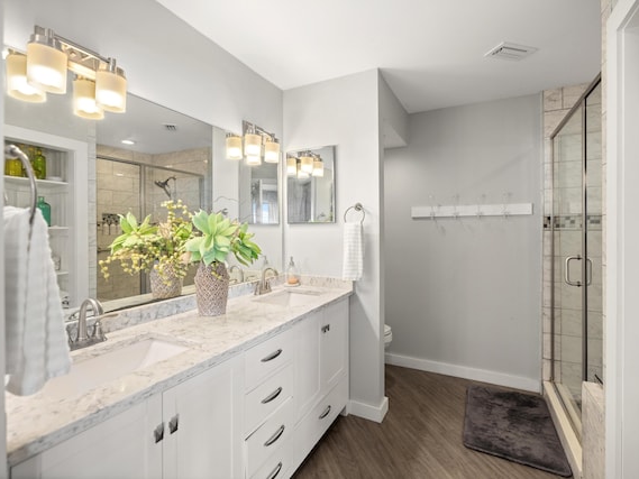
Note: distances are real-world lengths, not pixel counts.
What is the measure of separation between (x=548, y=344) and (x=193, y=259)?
2839 millimetres

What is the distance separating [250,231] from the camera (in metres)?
2.35

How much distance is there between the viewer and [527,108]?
104 inches

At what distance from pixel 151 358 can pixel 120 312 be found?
0.27 meters

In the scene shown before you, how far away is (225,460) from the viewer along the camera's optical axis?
4.01 feet

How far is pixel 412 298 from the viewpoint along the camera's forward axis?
312 centimetres

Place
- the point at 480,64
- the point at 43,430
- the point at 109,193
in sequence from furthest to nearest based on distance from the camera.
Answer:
the point at 480,64
the point at 109,193
the point at 43,430

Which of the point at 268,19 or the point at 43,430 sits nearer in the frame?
the point at 43,430

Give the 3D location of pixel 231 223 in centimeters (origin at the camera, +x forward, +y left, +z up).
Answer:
(182, 51, 9)

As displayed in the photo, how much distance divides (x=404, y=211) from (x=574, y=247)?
144 cm

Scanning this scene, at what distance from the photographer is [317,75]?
7.76 feet

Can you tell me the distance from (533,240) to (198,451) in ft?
9.38

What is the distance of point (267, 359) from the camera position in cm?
146

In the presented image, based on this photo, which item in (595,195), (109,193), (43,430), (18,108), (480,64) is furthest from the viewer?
(480,64)

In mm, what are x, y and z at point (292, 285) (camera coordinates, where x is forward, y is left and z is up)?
(2477, 210, -366)

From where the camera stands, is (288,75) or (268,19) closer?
(268,19)

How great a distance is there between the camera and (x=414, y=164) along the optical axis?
3.11 meters

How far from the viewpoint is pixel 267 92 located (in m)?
2.45

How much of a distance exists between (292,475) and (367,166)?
1983 mm

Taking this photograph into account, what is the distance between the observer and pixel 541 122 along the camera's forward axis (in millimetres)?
2565

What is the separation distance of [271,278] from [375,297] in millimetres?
824

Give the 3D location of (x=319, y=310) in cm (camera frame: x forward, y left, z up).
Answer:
(189, 0, -43)

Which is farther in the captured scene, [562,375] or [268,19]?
[562,375]
